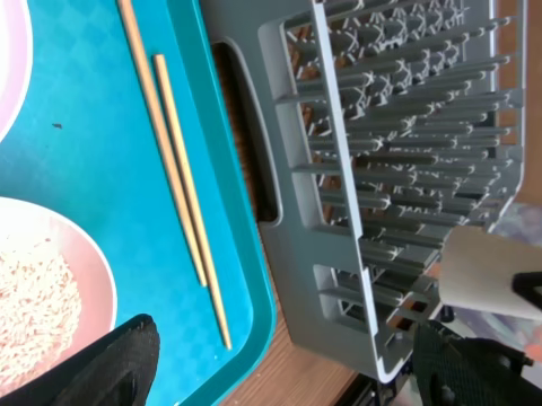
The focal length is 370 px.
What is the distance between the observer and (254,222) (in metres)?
0.309

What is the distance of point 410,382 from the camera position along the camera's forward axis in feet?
1.696

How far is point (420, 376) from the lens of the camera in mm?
88

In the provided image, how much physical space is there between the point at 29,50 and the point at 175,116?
91mm

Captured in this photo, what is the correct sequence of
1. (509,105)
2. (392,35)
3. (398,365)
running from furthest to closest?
(509,105)
(392,35)
(398,365)

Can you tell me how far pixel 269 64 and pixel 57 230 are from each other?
0.165 meters

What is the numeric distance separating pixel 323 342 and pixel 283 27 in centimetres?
27.7

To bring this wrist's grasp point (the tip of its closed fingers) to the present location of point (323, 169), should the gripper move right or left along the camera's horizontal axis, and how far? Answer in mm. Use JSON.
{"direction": "right", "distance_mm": 35}

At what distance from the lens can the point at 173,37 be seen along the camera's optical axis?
0.258m

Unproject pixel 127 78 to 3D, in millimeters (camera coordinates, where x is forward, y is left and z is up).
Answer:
(240, 93, 80)

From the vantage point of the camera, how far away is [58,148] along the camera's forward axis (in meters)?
0.218

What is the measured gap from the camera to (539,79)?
0.708m

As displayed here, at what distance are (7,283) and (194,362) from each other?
15.7 centimetres

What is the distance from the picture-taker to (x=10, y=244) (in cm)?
19.1

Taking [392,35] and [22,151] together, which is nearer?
[22,151]

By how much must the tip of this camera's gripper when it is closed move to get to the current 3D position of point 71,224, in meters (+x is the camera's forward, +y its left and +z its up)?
(0.087, 0.100, 0.023)

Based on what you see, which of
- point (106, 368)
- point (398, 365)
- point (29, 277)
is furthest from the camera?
point (398, 365)

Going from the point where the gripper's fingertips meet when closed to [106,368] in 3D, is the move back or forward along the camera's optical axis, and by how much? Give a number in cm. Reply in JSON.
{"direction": "back", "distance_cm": 2.5}

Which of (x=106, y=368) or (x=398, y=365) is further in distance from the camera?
(x=398, y=365)

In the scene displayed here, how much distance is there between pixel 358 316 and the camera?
0.323 m

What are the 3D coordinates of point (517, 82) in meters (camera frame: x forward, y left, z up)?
(0.538, -0.376, 0.184)

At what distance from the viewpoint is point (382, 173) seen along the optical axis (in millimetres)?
367

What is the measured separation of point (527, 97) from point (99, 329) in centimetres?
87.1

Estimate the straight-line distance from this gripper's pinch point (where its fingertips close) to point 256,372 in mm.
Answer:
291

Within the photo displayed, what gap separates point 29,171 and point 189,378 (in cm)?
19.5

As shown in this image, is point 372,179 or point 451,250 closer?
point 451,250

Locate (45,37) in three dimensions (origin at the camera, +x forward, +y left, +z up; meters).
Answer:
(0.208, 0.125, 0.092)
